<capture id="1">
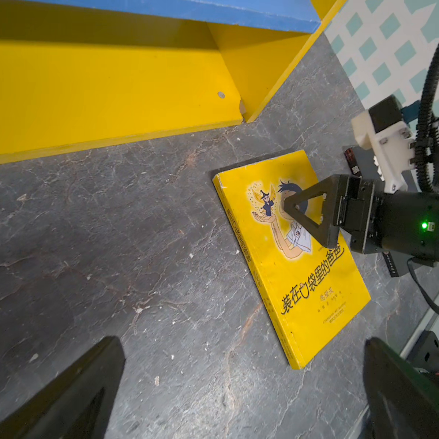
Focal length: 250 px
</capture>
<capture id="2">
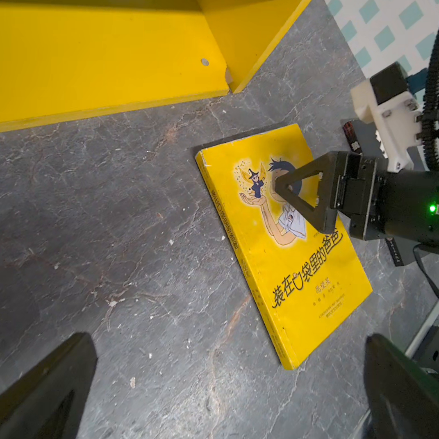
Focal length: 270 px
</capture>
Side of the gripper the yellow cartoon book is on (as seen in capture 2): right
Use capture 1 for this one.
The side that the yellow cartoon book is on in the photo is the right.
